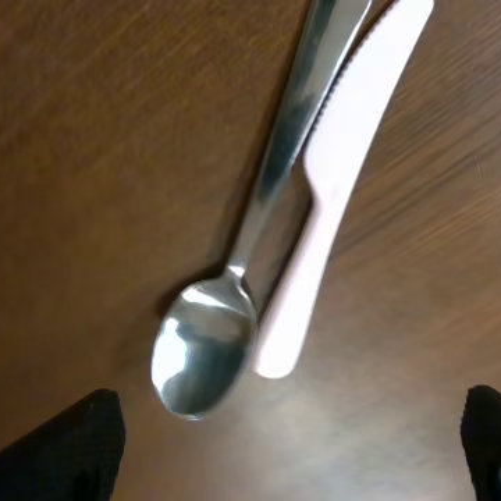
After rotating the image 180 degrees, is the white plastic knife at (x=343, y=134) on the left or right of the metal spoon at (x=209, y=324)? -> left
Passing an item from the spot of the white plastic knife at (x=343, y=134) to the spot of the metal spoon at (x=209, y=324), which image direction does it move: right or left? -> left
